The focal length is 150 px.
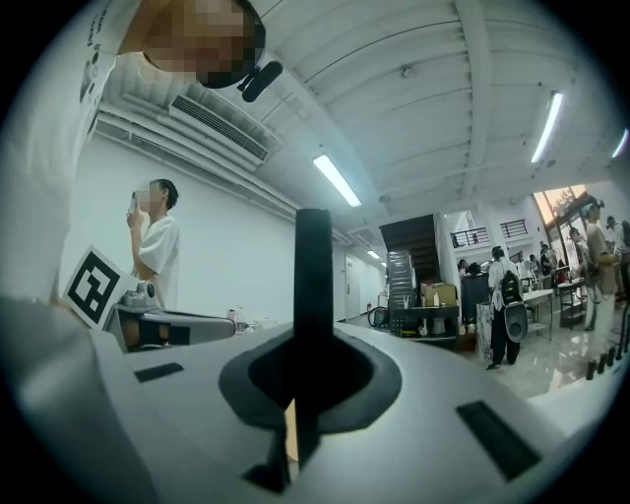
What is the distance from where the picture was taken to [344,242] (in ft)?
13.345

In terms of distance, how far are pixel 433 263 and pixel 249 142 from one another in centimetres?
466.5

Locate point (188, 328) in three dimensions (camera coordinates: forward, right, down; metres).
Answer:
(0.114, -0.128, 0.079)

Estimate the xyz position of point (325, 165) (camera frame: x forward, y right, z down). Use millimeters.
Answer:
(1554, 124, -965)

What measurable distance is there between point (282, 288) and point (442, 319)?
2.944m

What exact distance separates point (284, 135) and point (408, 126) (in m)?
1.440

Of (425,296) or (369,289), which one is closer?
(425,296)

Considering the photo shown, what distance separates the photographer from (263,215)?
2356mm

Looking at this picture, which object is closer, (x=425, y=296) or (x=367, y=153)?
(x=367, y=153)

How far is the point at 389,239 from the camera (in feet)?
11.611

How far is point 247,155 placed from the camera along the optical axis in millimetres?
1492

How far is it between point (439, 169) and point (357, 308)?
14.352 ft

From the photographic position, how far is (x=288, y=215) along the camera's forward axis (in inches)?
106.57

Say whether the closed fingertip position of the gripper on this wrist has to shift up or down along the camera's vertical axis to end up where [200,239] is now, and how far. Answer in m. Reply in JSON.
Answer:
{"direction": "up", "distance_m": 0.188}

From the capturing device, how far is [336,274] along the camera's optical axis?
3912 millimetres

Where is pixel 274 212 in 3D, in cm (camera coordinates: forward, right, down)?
(243.5, -68.4, -65.5)

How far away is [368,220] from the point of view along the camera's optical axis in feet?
11.080

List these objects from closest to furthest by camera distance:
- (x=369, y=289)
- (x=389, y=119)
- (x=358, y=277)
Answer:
(x=389, y=119)
(x=358, y=277)
(x=369, y=289)

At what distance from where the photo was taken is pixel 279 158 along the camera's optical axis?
1.837m

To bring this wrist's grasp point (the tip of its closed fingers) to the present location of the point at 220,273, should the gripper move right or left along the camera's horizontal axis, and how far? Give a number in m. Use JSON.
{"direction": "left", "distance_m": 1.185}

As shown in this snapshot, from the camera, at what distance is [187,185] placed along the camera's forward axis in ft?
4.807

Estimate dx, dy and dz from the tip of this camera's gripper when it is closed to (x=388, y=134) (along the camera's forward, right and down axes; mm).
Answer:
(1279, 879, -1429)

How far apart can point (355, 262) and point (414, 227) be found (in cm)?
235.1

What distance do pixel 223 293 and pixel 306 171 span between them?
2.051 m

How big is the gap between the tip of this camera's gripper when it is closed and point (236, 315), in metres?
1.583

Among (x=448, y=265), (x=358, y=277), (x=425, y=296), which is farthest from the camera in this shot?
(x=358, y=277)

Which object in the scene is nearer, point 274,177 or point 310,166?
point 310,166
